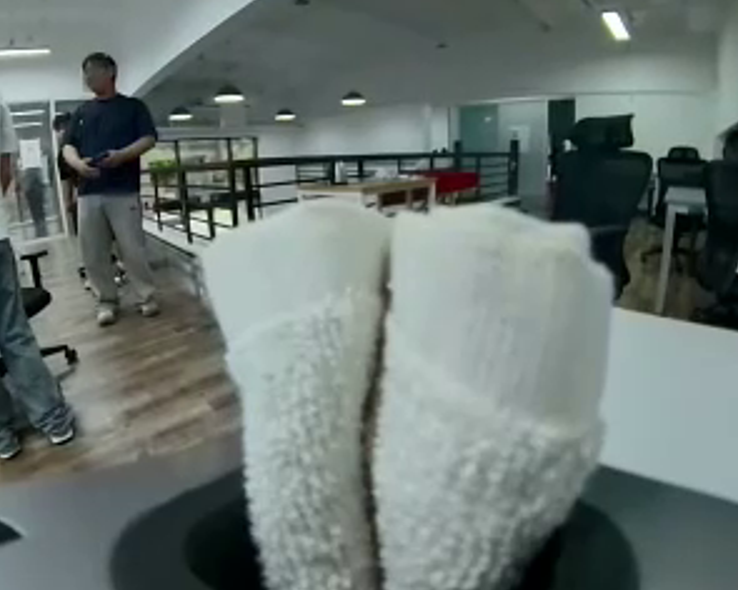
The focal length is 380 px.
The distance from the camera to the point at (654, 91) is 4.1 meters.
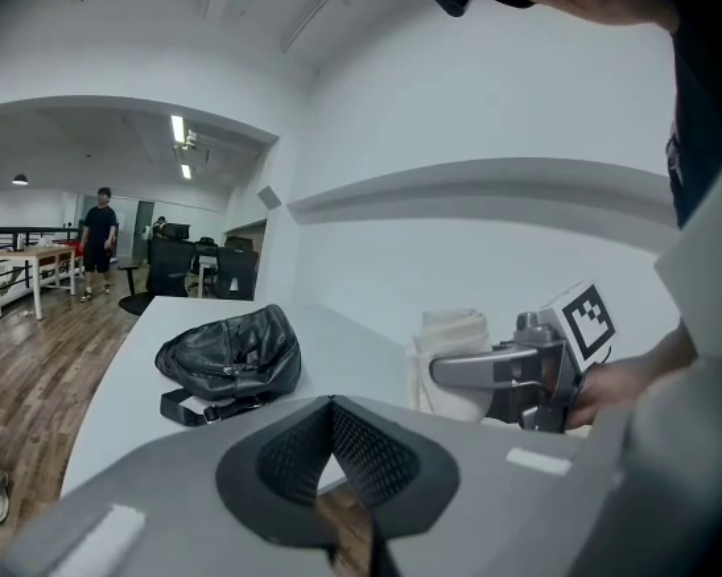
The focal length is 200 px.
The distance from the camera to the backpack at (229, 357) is 0.4 meters.
